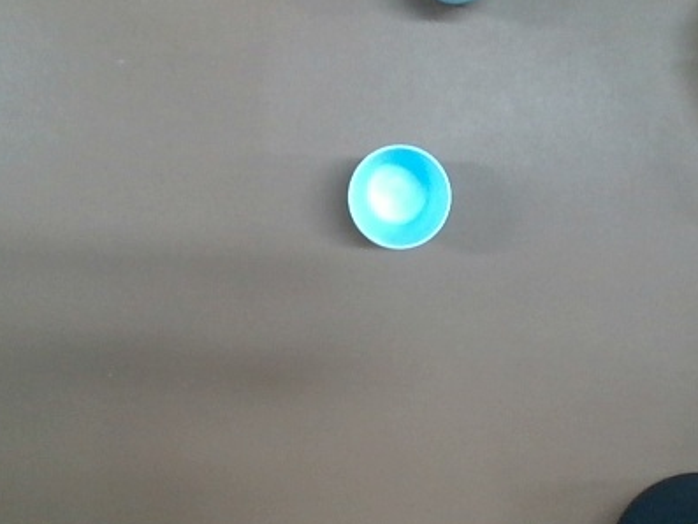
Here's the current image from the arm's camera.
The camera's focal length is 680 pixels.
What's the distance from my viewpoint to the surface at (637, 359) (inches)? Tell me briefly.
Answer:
About 23.7 in.
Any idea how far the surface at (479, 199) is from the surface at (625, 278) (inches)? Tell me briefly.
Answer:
Around 5.8 in, point to point.
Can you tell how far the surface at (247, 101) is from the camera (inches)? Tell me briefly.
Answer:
I'd say 23.2 in.
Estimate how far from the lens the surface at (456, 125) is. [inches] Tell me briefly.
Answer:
The camera is 23.0 in from the surface at (456, 125).
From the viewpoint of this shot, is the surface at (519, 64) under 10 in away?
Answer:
Nope.
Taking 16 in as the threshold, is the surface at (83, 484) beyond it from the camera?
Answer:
Yep.
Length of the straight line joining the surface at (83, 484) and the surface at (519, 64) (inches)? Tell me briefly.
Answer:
About 21.8 in.
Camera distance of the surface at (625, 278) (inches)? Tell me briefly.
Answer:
I'd say 23.3 in.
